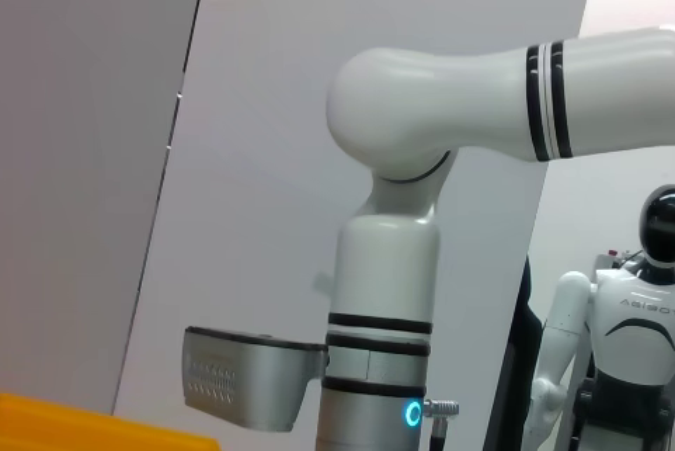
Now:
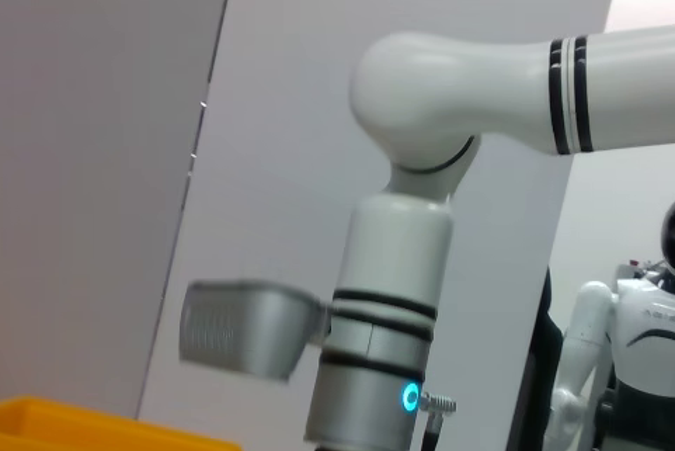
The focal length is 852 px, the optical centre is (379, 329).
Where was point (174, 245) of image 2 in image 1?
[149, 237]
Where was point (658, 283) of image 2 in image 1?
[637, 272]
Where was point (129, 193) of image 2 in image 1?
[102, 185]
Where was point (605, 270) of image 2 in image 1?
[584, 260]
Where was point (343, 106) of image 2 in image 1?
[318, 96]
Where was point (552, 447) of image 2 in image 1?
[532, 436]
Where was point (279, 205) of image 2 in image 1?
[255, 197]
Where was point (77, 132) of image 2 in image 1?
[48, 123]
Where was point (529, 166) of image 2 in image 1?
[506, 157]
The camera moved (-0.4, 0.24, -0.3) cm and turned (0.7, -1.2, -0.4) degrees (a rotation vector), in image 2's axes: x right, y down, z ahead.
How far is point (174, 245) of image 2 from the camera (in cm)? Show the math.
In image 1: (149, 237)
Lens distortion: small
With the camera's turn undone = (149, 237) rotated by (-0.7, 1.2, 0.4) degrees = (169, 246)
Disparity in x = 169 - 174 = -5 px, too small to triangulate
Depth ~ 92.6 cm
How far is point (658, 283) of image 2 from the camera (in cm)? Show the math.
In image 1: (637, 272)
Lens distortion: small
With the camera's turn undone = (637, 272) rotated by (-0.7, 1.2, 0.4) degrees = (657, 284)
Disparity in x = 657 - 658 = -1 px, too small to triangulate
Depth ~ 231.5 cm
